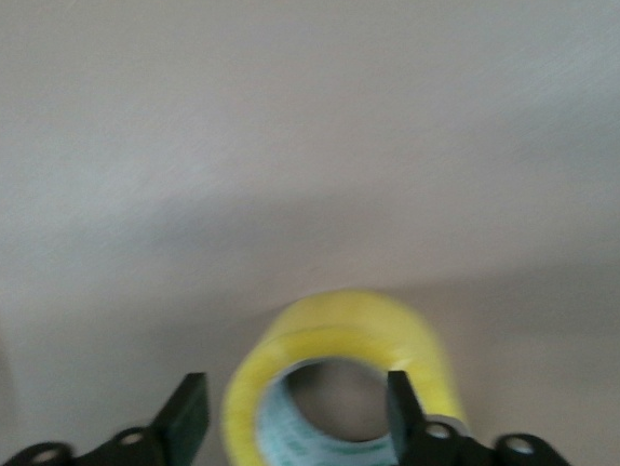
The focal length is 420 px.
Of point (553, 51) and point (19, 138), the one sitting further away is point (19, 138).
Of point (16, 397) and point (175, 210), the one sitting further away is point (16, 397).
Of point (402, 103) and point (182, 243), the one sitting further away is point (182, 243).
